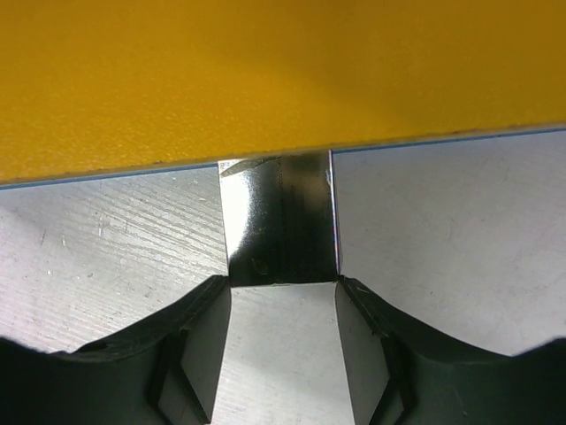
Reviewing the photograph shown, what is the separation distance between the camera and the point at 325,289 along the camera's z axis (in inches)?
7.88

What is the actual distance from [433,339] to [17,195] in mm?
232

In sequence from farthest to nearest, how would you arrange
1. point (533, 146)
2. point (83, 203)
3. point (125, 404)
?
point (83, 203) > point (533, 146) > point (125, 404)

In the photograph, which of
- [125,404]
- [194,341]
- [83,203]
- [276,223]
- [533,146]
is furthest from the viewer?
[83,203]

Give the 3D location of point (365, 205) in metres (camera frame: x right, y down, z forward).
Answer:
(0.046, -0.003, 0.189)

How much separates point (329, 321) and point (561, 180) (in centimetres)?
14.5

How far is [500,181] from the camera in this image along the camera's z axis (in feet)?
0.595

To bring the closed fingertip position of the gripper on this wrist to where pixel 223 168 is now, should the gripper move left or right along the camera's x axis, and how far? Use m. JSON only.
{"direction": "left", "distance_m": 0.021}

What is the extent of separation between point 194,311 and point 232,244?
1.92 inches

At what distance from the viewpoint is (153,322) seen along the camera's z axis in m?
0.076

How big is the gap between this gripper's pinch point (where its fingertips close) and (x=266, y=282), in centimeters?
1.2

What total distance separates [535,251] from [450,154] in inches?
2.86

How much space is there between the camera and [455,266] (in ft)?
0.631

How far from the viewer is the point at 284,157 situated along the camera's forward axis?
0.138 metres

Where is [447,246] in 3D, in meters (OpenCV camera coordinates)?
(0.091, 0.019, 0.191)

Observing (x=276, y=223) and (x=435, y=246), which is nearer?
(x=276, y=223)

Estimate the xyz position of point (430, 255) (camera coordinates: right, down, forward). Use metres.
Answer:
(0.083, 0.024, 0.192)

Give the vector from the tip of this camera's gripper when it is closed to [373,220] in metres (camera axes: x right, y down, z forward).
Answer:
(0.053, -0.014, 0.041)

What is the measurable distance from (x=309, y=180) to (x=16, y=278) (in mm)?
198

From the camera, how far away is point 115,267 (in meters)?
0.207

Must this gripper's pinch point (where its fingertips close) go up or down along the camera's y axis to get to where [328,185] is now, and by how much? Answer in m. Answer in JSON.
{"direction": "up", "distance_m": 0.029}

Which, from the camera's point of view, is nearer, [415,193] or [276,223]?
[276,223]

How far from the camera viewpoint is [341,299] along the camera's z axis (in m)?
0.134

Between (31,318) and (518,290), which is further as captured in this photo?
(31,318)

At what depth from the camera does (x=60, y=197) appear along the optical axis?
0.200 m

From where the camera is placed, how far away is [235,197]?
0.465 ft

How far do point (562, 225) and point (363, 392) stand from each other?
15.9 cm
